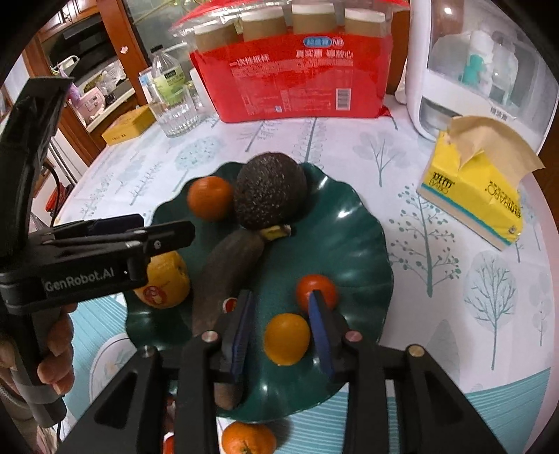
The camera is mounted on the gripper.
**Question:** please estimate depth for the spot at pixel column 129, row 378
Answer in mm. No need to be exact.
**Answer:** approximately 50 mm

**Question:** distance camera the spot at pixel column 217, row 122
Answer in mm. No need to be exact.
**Answer:** approximately 344 mm

**Question:** Depth estimate for the spot at pixel column 309, row 402, please. Answer in mm. No need to be exact.
**Answer:** approximately 108 mm

